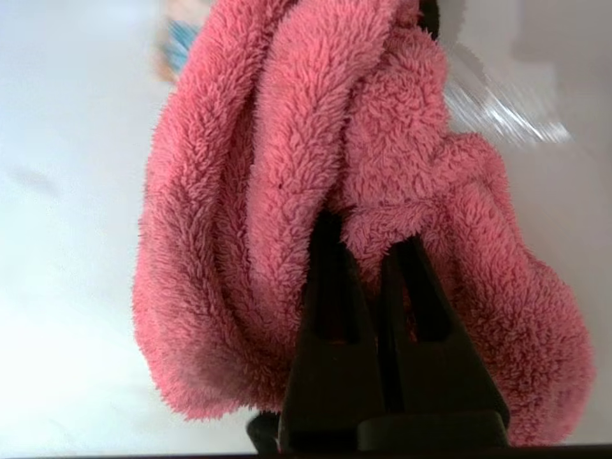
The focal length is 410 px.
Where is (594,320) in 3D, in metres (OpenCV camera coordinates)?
(0.084, 0.026, 0.113)

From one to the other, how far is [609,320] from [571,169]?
0.046 meters

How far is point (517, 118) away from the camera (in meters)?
0.106

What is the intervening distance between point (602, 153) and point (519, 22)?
41 millimetres

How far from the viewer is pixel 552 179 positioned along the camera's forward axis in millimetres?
107

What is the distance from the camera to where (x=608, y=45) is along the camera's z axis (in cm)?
9.7

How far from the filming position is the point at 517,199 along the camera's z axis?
11.1cm

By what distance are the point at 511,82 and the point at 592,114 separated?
22 mm

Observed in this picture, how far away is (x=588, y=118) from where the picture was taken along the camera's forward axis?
102mm

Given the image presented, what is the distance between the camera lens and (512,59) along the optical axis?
0.336 ft

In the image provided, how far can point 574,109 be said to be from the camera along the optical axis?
102 mm

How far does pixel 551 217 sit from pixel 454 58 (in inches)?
2.01

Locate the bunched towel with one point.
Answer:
[306,192]

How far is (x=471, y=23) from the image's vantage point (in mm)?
102

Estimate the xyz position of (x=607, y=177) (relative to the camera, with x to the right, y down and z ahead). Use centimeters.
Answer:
(8.1, -1.4, 10.4)
